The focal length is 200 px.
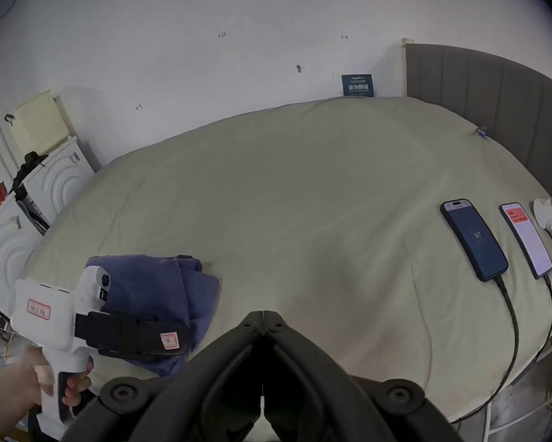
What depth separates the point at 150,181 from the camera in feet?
1.829

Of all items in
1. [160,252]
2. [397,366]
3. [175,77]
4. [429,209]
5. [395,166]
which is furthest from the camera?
[175,77]

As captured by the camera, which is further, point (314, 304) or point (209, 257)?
point (209, 257)

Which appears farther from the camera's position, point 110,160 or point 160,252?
point 110,160

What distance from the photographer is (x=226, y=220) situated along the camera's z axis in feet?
1.119

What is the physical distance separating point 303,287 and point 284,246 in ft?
0.226

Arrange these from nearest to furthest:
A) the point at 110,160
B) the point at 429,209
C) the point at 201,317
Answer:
the point at 201,317 → the point at 429,209 → the point at 110,160

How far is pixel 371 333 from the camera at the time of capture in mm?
175

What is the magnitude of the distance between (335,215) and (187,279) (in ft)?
0.751

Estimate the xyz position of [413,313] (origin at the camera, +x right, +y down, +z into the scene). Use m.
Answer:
(0.155, 0.101, 0.176)

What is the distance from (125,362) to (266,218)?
317 mm

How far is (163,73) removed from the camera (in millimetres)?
804

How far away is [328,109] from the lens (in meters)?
0.723

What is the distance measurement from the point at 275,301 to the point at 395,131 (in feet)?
1.755

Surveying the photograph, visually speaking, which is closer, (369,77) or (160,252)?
(160,252)

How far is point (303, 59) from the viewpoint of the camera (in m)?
0.809

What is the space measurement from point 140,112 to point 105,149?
476mm

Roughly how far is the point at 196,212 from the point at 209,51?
37.74 inches

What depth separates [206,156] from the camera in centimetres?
58.4

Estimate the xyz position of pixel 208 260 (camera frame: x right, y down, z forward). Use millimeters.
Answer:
(-101, 59, 284)

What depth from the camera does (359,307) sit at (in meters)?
0.199

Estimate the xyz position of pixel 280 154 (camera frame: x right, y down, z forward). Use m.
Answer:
(0.013, -0.163, 0.477)

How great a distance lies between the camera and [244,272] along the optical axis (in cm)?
26.0
